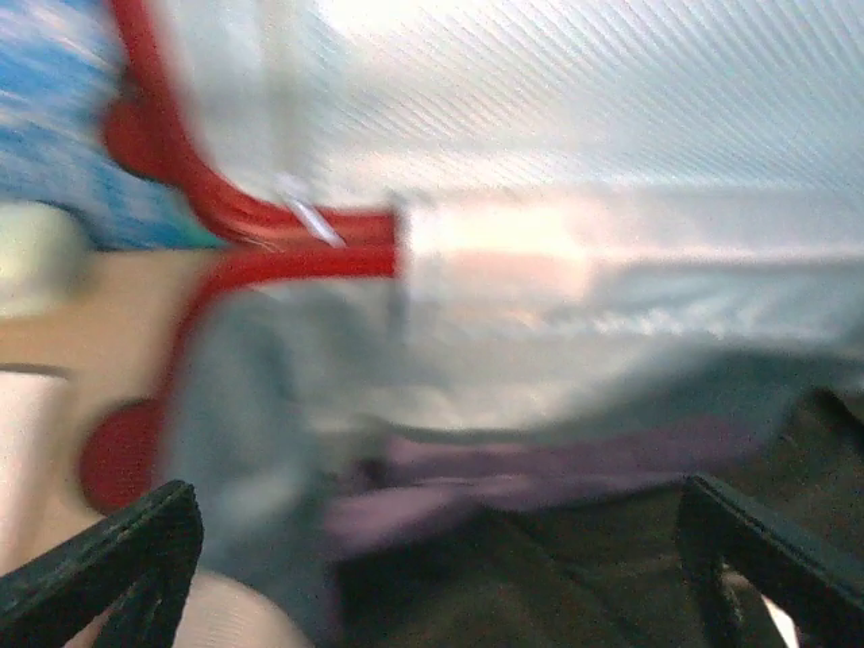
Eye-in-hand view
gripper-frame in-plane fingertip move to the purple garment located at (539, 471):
right by 5.0cm and down by 10.7cm
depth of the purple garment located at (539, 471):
25.6cm
